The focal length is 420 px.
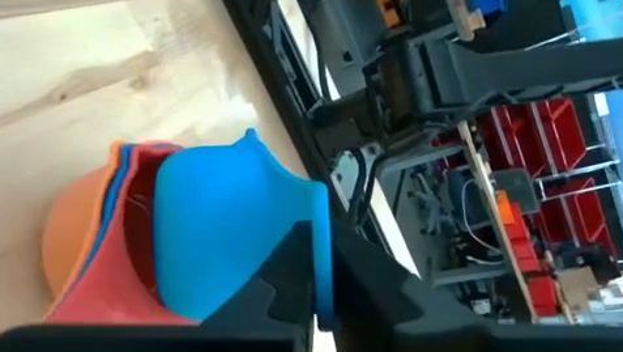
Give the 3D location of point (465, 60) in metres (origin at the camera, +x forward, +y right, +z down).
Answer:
(0.376, 0.133, -0.100)

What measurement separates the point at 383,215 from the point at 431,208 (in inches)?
134.32

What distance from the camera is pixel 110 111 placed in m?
0.230

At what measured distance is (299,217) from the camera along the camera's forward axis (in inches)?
4.55

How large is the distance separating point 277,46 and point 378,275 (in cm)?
34.8

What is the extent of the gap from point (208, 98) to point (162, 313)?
0.214 metres

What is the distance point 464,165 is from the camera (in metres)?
3.566

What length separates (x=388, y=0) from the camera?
10.283ft

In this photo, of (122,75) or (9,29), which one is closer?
(9,29)

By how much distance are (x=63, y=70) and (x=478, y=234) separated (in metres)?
3.636

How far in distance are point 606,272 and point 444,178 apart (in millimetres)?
1384

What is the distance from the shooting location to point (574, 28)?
350.0 centimetres

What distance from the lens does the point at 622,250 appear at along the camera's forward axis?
408.6 cm

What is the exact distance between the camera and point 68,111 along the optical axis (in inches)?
8.10

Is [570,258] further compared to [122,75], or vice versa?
[570,258]

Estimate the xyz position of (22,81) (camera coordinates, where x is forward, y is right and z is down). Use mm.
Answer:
(188, -138, -45)

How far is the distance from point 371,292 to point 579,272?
389.2 cm

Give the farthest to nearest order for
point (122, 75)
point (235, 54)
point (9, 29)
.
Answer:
1. point (235, 54)
2. point (122, 75)
3. point (9, 29)

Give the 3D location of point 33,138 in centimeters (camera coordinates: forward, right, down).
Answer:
(18.6, -13.1, -1.8)

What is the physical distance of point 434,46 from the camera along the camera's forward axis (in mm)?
371

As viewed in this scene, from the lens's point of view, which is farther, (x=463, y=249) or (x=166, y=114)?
(x=463, y=249)

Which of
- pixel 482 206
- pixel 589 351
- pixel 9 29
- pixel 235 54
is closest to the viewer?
pixel 589 351

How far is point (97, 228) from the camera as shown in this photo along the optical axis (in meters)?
0.125
